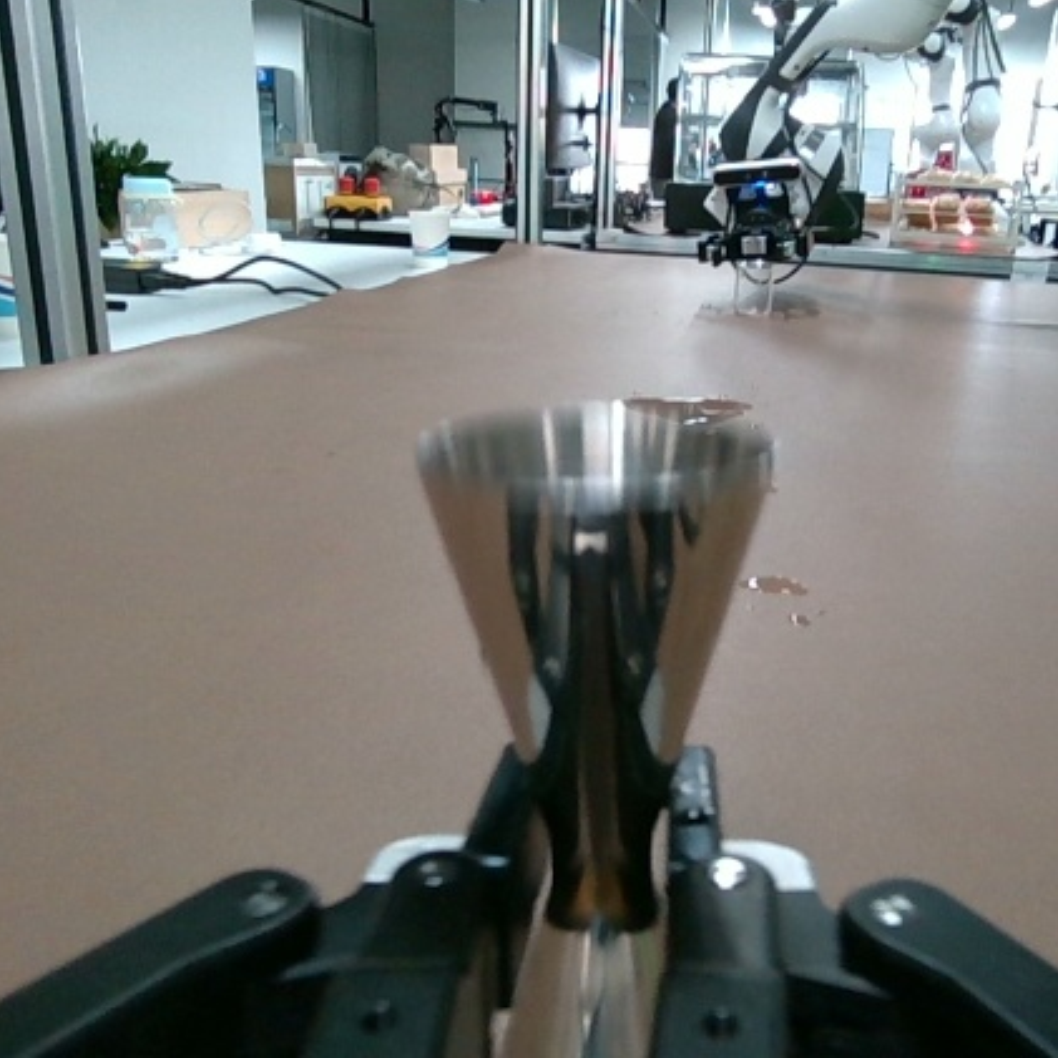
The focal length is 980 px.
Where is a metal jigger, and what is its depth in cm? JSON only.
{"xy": [594, 523], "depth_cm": 10.4}
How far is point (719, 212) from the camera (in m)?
1.05
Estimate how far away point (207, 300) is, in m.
1.08
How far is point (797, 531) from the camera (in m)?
0.47
